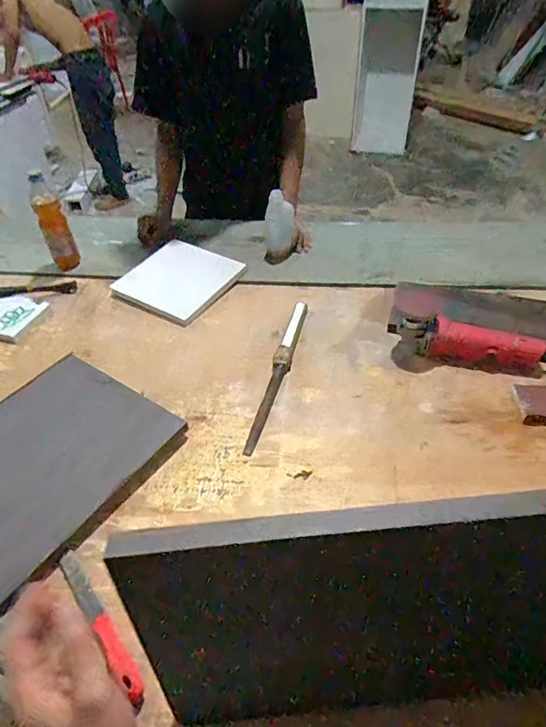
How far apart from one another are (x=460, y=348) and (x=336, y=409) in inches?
10.71

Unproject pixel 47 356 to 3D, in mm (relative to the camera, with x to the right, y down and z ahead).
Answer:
(-461, -14, 957)

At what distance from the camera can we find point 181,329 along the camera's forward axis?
3.249 ft

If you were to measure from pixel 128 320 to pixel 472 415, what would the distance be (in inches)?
28.45

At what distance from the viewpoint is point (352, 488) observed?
0.720 metres

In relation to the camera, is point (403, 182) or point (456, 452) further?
point (403, 182)

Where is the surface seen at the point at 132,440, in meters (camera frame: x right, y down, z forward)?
(-0.237, 0.130, 0.791)

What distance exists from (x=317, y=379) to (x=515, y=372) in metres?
0.373

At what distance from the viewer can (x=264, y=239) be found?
122.4cm

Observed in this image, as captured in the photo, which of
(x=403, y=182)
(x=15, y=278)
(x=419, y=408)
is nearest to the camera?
(x=419, y=408)

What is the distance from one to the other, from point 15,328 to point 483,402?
956mm

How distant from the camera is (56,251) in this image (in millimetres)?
1120

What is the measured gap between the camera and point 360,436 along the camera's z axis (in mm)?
780

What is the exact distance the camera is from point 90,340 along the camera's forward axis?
980 mm

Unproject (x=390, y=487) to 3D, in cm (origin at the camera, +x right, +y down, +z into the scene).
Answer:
(18.3, 19.3, 72.4)

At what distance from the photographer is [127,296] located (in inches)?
42.39

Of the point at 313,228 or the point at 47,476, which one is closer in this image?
the point at 47,476

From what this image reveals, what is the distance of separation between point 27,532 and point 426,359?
747mm

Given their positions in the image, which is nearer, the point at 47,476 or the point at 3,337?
the point at 47,476

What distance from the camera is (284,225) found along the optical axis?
1185 millimetres

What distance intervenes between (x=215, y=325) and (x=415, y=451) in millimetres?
478

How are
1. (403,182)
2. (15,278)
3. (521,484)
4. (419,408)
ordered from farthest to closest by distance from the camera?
(15,278)
(403,182)
(419,408)
(521,484)

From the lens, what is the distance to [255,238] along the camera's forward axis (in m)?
1.235
